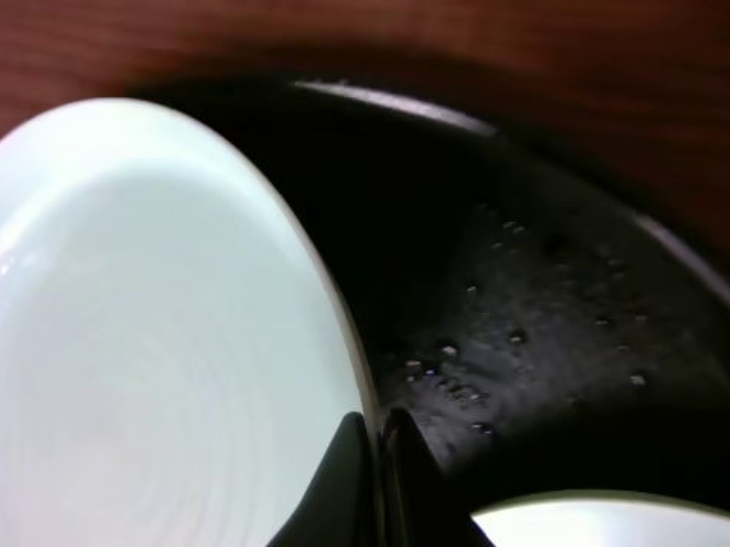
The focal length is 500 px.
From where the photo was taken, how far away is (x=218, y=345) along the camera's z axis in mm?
124

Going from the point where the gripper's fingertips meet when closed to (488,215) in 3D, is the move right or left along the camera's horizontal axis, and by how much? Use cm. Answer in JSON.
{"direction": "right", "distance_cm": 3.6}

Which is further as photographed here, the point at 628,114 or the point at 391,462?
the point at 628,114

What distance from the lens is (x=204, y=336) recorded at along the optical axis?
0.414 feet

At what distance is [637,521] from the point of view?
0.418 feet

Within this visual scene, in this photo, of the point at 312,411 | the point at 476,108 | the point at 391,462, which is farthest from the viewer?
the point at 476,108

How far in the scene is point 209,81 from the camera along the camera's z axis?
6.15 inches

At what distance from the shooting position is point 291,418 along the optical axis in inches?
4.60

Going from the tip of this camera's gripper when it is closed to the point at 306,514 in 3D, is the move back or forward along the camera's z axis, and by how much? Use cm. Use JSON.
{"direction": "back", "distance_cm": 3.5}

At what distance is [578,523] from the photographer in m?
0.13

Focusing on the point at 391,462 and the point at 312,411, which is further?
the point at 312,411

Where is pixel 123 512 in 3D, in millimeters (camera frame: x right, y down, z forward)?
(-65, 64, 132)

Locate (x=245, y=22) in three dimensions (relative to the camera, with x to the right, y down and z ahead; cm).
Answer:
(-3.7, -7.8, 15.2)

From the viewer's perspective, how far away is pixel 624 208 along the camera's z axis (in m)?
0.13

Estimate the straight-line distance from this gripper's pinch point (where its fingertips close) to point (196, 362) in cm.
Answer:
5.4

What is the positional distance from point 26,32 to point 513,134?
167 millimetres

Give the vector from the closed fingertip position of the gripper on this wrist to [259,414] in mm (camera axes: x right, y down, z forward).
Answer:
(-25, 0, 25)

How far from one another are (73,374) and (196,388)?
0.04 meters

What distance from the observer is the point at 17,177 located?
5.57 inches

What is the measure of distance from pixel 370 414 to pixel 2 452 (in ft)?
0.40

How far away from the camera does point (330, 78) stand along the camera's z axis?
14.8 cm

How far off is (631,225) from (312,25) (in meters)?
0.11

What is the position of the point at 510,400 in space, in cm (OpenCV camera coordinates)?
(4.3, 3.8, 14.7)

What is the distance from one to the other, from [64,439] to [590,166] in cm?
16.7

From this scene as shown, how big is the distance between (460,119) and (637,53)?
0.165ft

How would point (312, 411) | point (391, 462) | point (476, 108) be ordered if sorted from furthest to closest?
point (476, 108) > point (312, 411) > point (391, 462)
